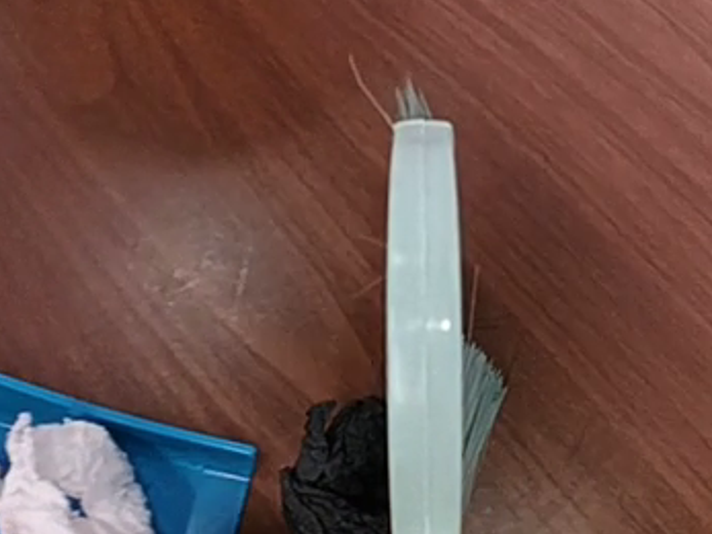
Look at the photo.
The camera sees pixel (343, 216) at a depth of 22.4 cm.
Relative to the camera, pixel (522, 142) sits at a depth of 23.5 cm.
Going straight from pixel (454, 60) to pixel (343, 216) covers 8.1 cm.
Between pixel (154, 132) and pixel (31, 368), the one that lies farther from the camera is pixel (154, 132).
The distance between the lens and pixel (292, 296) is 21.1 cm.
